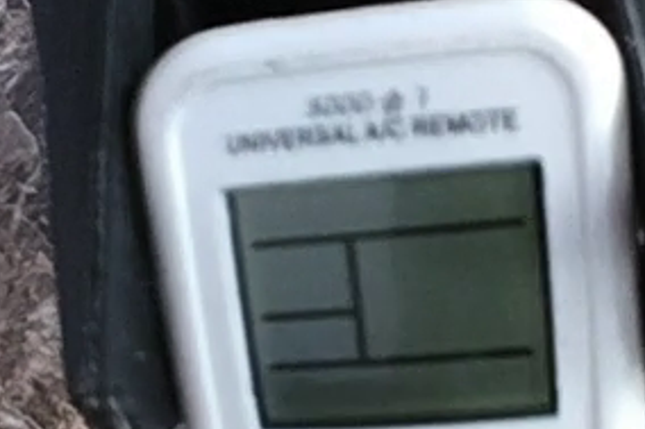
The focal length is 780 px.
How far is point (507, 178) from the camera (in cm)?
7.0
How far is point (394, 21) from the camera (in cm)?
7.0
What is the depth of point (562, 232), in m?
0.07
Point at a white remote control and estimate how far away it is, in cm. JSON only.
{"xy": [389, 187], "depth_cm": 7.2}
